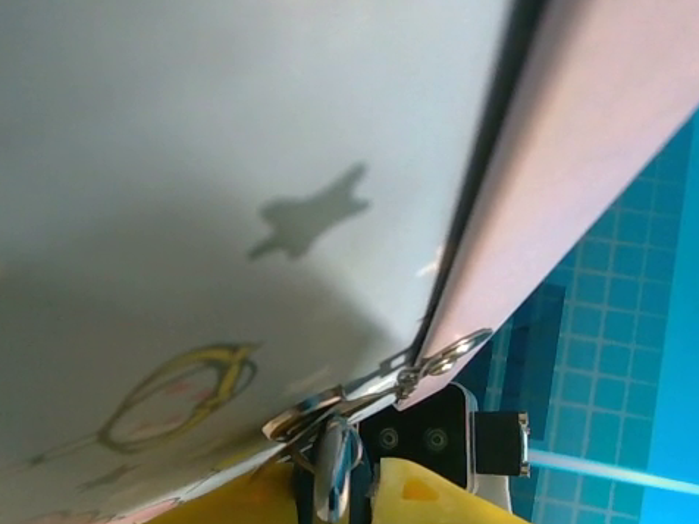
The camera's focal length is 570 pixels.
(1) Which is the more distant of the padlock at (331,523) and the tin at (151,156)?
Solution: the padlock
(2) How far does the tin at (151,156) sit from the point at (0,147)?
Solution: 0.7 centimetres
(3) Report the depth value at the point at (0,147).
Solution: 2.6 centimetres
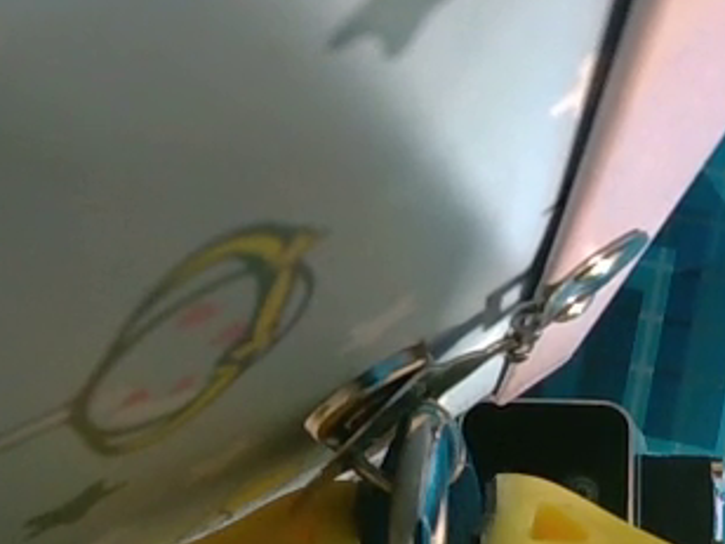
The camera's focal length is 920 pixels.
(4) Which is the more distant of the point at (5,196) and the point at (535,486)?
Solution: the point at (535,486)
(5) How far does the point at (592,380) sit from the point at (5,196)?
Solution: 66.1 centimetres
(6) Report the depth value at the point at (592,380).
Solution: 66.5 centimetres
